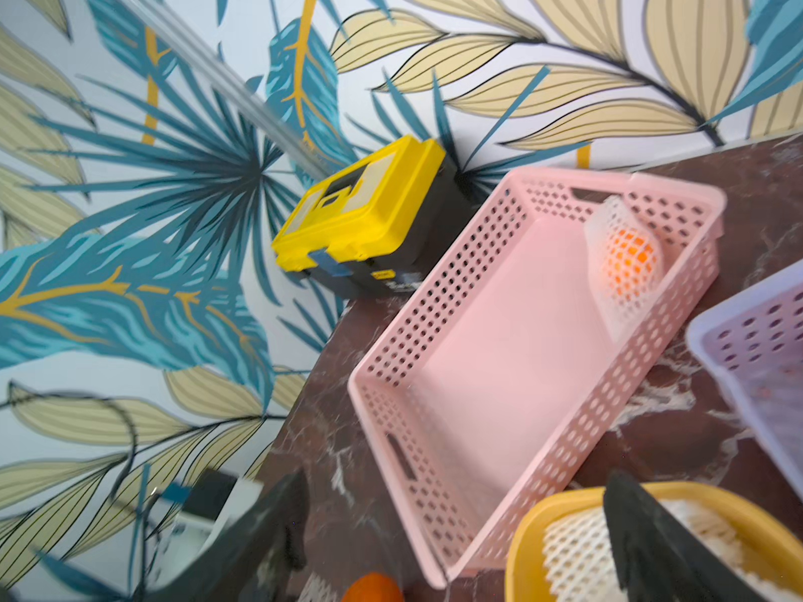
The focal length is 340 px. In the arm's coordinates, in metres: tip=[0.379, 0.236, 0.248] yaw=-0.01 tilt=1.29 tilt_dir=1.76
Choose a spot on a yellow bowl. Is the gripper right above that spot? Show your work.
Yellow bowl: at (777, 557)
Where the gripper would land: (646, 584)
Offset right in the image ≈ 0.075 m
Offset up in the image ≈ 0.001 m
Image right, in the arm's axes = (cos(yaw), sin(yaw)) = (cos(-0.01), sin(-0.01)) = (1.000, -0.010)
Image up, in the arm's axes = (-sin(yaw), cos(yaw)) = (0.010, 1.000)
Move = offset right × image right + offset up × image up = 0.075 × (1.000, -0.010) + 0.001 × (0.010, 1.000) = (0.075, 0.000) m
Target = tip + move = (0.379, 0.236) + (0.075, 0.000) = (0.454, 0.236) m
Distance to move = √(0.075² + 0.000²) = 0.075 m
Lined up (within 0.02 m)? 0.075 ≥ 0.02, so no
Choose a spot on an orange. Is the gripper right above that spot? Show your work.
Orange: at (369, 584)
Where the gripper would land: (646, 584)
Offset right in the image ≈ -0.225 m
Offset up in the image ≈ 0.007 m
Image right, in the arm's axes = (cos(yaw), sin(yaw)) = (cos(-0.01), sin(-0.01)) = (1.000, -0.010)
Image up, in the arm's axes = (-sin(yaw), cos(yaw)) = (0.010, 1.000)
Move = offset right × image right + offset up × image up = -0.225 × (1.000, -0.010) + 0.007 × (0.010, 1.000) = (-0.225, 0.009) m
Target = tip + move = (0.379, 0.236) + (-0.225, 0.009) = (0.154, 0.245) m
Distance to move = √((-0.225)² + 0.009²) = 0.225 m
Lined up (within 0.02 m)? 0.225 ≥ 0.02, so no
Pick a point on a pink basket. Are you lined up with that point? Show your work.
Pink basket: at (493, 383)
Where the gripper would land: (646, 584)
Offset right in the image ≈ -0.102 m
Offset up in the image ≈ 0.175 m
Image right, in the arm's axes = (cos(yaw), sin(yaw)) = (cos(-0.01), sin(-0.01)) = (1.000, -0.010)
Image up, in the arm's axes = (-sin(yaw), cos(yaw)) = (0.010, 1.000)
Move = offset right × image right + offset up × image up = -0.102 × (1.000, -0.010) + 0.175 × (0.010, 1.000) = (-0.100, 0.176) m
Target = tip + move = (0.379, 0.236) + (-0.100, 0.176) = (0.279, 0.412) m
Distance to move = √((-0.100)² + 0.176²) = 0.202 m
Lined up (within 0.02 m)? 0.202 ≥ 0.02, so no
